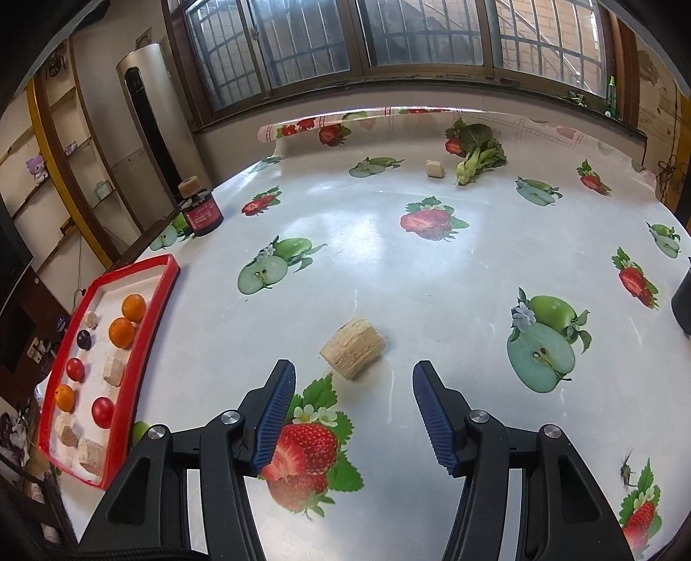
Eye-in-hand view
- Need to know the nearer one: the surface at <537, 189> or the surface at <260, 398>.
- the surface at <260, 398>
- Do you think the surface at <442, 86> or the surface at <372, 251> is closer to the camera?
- the surface at <372, 251>
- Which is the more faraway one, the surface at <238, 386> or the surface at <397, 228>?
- the surface at <397, 228>
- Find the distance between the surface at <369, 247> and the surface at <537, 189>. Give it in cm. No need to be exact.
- 28 centimetres
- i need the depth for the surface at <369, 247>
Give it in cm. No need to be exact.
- 26 centimetres
